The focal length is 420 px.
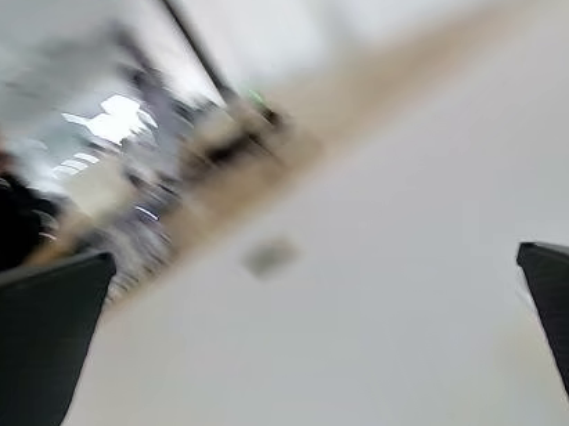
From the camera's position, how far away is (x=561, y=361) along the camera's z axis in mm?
80

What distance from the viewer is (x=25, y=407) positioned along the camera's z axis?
0.06m

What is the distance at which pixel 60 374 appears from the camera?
0.238ft

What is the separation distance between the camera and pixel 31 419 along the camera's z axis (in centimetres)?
6.4

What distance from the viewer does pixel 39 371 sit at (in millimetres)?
67

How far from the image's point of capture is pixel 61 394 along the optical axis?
7.3cm

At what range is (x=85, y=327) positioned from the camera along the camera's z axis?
0.08m

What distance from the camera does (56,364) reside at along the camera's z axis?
7.1cm
